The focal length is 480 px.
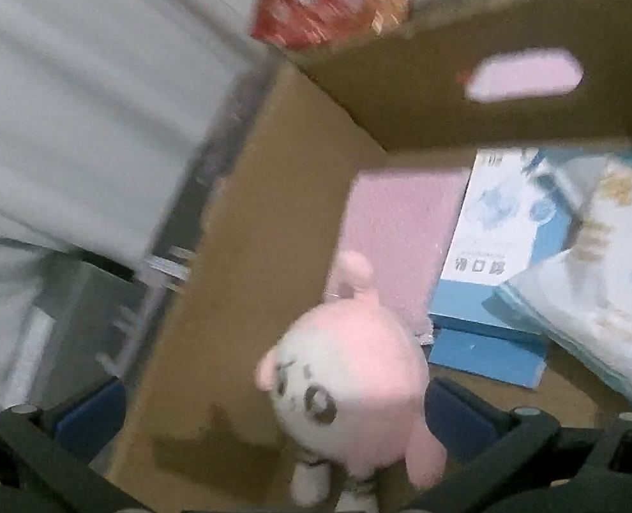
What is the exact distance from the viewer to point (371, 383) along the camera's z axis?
21.8 centimetres

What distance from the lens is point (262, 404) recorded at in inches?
11.21

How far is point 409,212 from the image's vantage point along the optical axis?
30.5cm

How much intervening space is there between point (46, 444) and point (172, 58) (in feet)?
5.109

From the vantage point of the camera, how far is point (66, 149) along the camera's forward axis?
3.993 feet

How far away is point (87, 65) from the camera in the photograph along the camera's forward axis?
122.7cm

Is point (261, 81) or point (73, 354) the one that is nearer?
point (261, 81)

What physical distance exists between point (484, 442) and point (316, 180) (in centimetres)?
24.6

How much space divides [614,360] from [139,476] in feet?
0.794

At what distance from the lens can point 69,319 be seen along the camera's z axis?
107.7 centimetres

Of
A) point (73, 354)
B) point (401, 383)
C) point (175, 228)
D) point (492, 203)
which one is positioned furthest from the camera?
point (73, 354)

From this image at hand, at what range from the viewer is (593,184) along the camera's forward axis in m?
0.207

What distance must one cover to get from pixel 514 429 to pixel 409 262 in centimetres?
20.7

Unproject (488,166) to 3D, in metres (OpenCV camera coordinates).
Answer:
(0.108, -0.057, 0.281)

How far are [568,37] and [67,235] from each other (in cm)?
133.9

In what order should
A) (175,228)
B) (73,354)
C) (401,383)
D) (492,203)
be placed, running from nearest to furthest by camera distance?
(401,383) → (492,203) → (175,228) → (73,354)

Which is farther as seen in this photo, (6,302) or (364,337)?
(6,302)

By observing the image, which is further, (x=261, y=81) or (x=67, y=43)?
(x=67, y=43)

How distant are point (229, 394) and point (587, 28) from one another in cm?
27.7

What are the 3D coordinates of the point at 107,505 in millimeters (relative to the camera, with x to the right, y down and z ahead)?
(-30, 36, 58)

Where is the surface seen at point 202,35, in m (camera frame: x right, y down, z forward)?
(-0.367, -0.745, 1.445)

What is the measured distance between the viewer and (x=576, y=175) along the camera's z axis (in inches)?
8.70

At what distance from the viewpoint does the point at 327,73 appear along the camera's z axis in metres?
0.309
